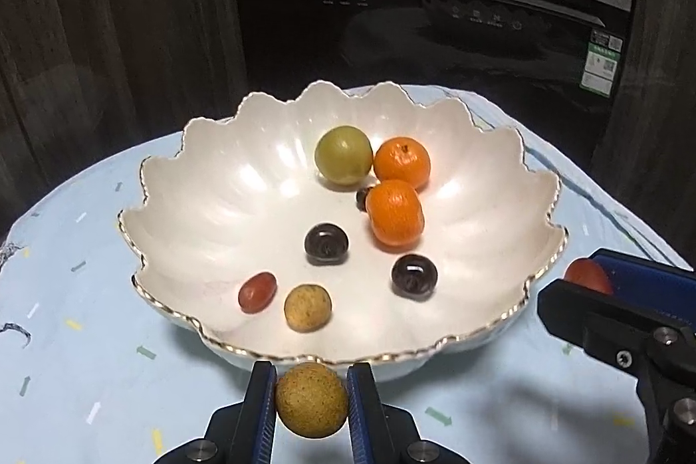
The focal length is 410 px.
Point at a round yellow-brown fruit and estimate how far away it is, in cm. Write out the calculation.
Pixel: (310, 393)
Edge pixels: (311, 362), (311, 438)
Size in the image = 438 - 362 = 76 px
Real size ≈ 2.2 cm
Distance from the camera = focal length × real size / size in the image = 410 × 2.2 / 76 = 11.9 cm
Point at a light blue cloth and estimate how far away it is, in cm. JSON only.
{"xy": [107, 381], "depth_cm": 22.8}
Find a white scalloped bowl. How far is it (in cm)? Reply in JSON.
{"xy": [229, 210], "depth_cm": 31.8}
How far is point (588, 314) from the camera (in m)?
0.10
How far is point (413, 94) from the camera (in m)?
0.45
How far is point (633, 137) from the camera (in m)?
0.40
